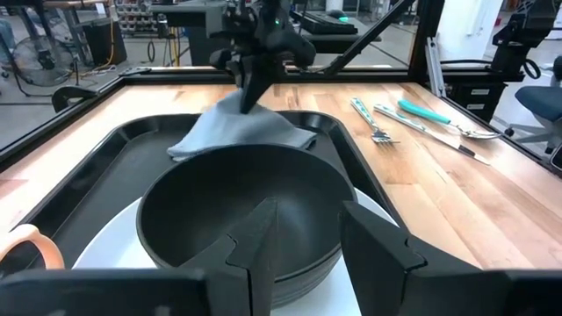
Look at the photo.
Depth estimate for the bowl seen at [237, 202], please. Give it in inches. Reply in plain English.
Around 10.8 inches.
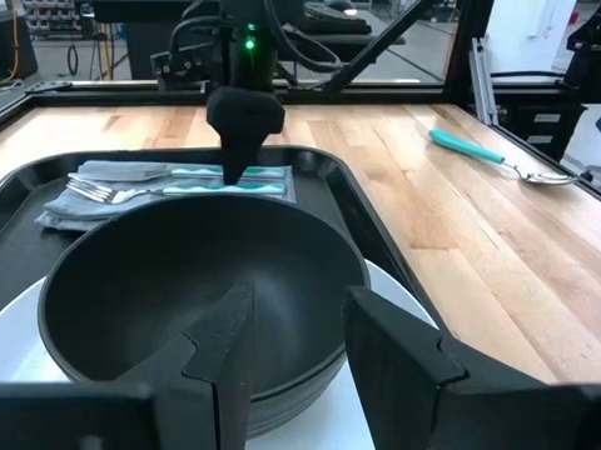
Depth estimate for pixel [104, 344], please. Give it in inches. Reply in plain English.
Around 7.8 inches.
